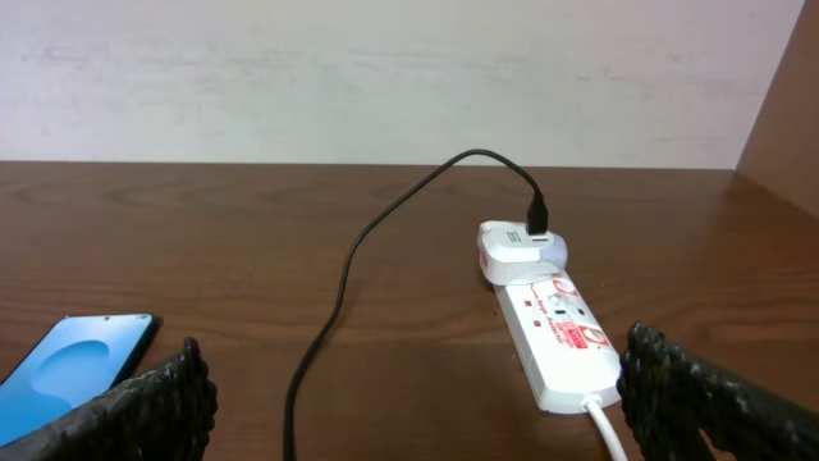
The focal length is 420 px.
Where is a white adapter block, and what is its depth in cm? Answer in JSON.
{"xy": [570, 357], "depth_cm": 28.2}
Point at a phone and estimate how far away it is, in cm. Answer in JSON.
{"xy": [86, 354], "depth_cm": 29.5}
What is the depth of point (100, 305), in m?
0.349
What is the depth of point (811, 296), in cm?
38.5
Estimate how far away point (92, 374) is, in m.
0.280
